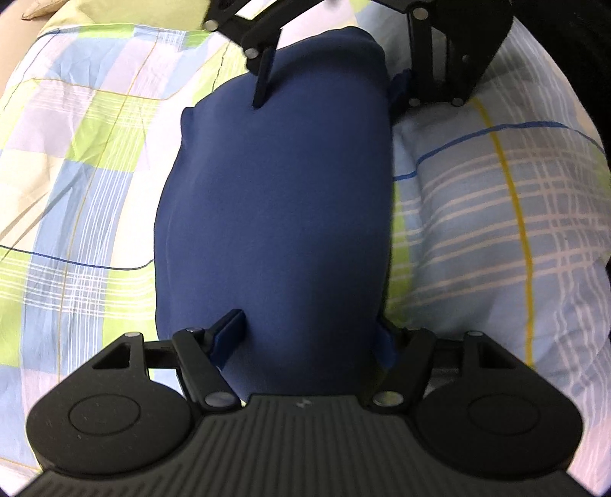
[request] distance from the pillow @ (497, 214) to the bedsheet @ (88, 161)? (Unit: cm)
[reply] 54.3 cm.
[request] From this vantage point, how far off is the pillow @ (497, 214)? (Unit: cm)
[reply] 10.3 cm.
[request] what is distance of the spot at pixel (126, 297) to the camera
(Unit: cm)
[reply] 35.1 cm.
